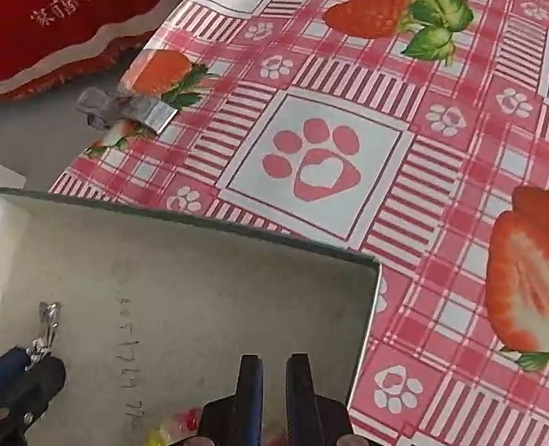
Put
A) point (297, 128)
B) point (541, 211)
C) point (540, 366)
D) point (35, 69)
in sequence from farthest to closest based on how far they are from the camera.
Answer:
point (35, 69) > point (297, 128) > point (541, 211) > point (540, 366)

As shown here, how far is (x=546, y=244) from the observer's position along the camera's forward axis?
0.145 metres

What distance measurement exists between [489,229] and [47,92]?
1.381m

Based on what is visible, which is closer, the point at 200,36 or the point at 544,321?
the point at 544,321

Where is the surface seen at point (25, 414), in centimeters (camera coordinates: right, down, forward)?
(-10.4, 7.6, 12.9)

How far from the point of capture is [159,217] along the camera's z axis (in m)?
0.158

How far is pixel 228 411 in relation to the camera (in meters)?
0.088

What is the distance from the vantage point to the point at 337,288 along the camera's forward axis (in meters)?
0.148

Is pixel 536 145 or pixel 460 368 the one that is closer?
pixel 460 368

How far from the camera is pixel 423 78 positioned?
0.191 meters

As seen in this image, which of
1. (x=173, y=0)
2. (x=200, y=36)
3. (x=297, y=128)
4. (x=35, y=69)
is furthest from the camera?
(x=35, y=69)

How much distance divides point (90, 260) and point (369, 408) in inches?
5.87

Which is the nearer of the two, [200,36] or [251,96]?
[251,96]

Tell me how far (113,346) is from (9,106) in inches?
57.11

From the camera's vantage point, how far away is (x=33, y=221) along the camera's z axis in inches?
8.04

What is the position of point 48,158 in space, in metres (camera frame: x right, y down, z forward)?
(-0.651, -0.203, 1.032)

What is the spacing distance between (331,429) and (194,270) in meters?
0.105

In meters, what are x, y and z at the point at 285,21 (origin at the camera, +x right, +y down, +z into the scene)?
(0.007, -0.128, 0.233)

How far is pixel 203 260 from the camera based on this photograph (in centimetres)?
16.9

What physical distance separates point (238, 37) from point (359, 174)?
0.427ft

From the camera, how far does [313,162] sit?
18.7 cm

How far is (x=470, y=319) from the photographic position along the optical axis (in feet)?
0.470

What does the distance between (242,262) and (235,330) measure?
1.09 inches
